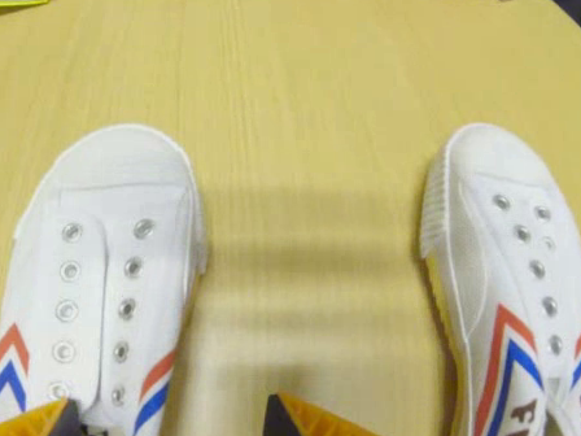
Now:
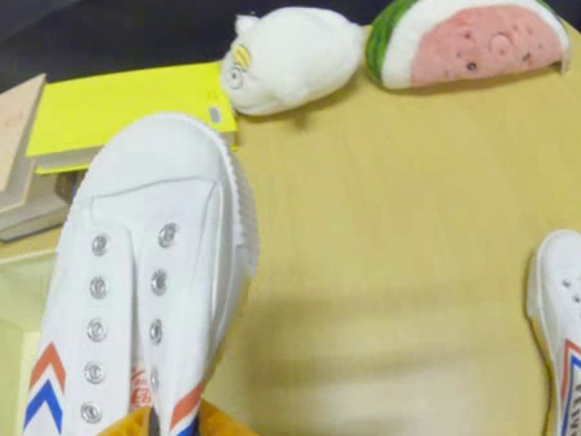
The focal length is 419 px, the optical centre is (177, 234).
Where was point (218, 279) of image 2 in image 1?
moved
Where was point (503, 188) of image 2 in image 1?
[396, 73]
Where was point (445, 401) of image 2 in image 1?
[226, 388]
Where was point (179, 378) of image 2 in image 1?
moved
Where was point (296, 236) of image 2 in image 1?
[58, 96]
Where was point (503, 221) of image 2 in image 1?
[389, 109]
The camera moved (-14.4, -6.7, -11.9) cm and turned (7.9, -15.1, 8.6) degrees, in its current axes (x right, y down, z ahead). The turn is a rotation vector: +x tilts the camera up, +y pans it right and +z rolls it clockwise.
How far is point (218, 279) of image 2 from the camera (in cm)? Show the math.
Match in image 1: it moved, so can't triangulate
Depth: about 13.3 cm
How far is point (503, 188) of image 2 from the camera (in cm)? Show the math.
Match in image 1: (396, 73)
Lens distortion: too large to triangulate
Depth: about 32.8 cm
